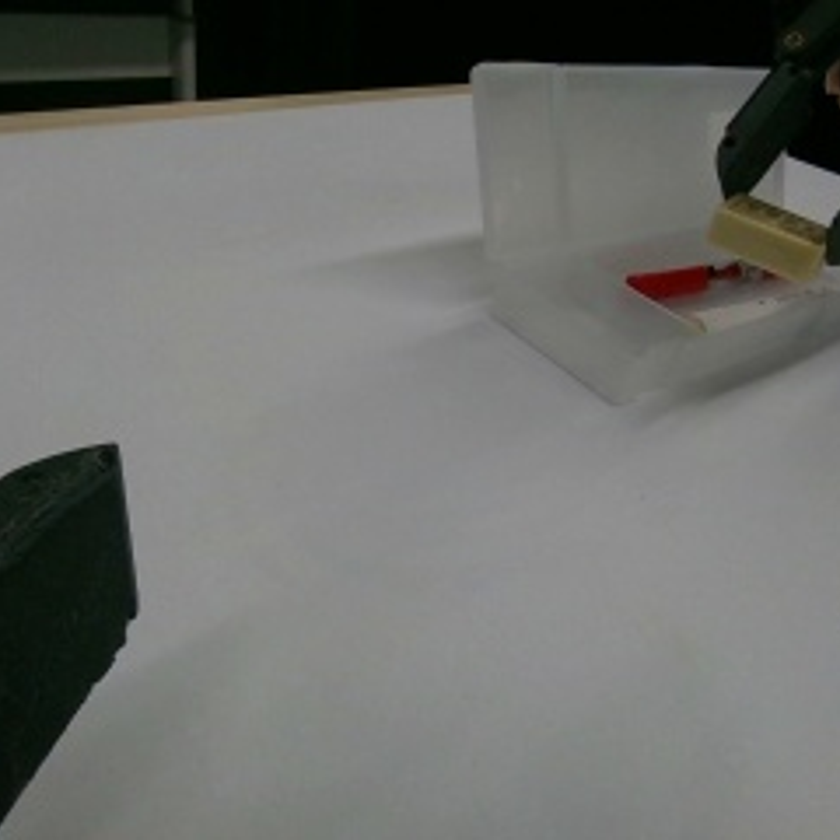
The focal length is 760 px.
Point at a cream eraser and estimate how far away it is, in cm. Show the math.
Position in the image: (778, 239)
Edges: (714, 215), (821, 257)
Size in the image = √((821 - 714)² + (257 - 215)²) = 115 px
Physical size ≈ 3.2 cm
Depth = focal length × physical size / size in the image = 760 × 3.2 / 115 = 21.1 cm
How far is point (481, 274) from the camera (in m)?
0.336
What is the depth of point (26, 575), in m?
0.065
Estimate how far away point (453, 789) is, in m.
0.144
